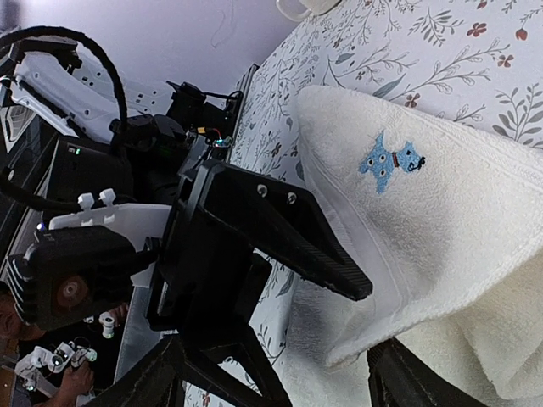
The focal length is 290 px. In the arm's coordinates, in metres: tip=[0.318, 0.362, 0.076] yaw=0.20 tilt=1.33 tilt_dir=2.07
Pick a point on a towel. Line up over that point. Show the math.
Towel: at (430, 199)
Going straight down, the gripper lands at: (382, 360)
Offset right in the picture ≈ 0.057 m
Offset up in the picture ≈ 0.060 m
Picture right, in the arm's axes = (cos(yaw), sin(yaw)) = (cos(0.20), sin(0.20)) = (0.980, 0.199)
Picture up, in the arm's axes = (-sin(yaw), cos(yaw)) = (-0.199, 0.980)
Move = offset right × picture right + offset up × picture up = 0.057 × (0.980, 0.199) + 0.060 × (-0.199, 0.980) = (0.044, 0.070) m
Target = tip + move = (0.318, 0.362) + (0.044, 0.070) = (0.362, 0.432) m
Length of the move = √(0.044² + 0.070²) = 0.083 m
Lined up before the move (within 0.02 m)? 0.083 ≥ 0.02, so no
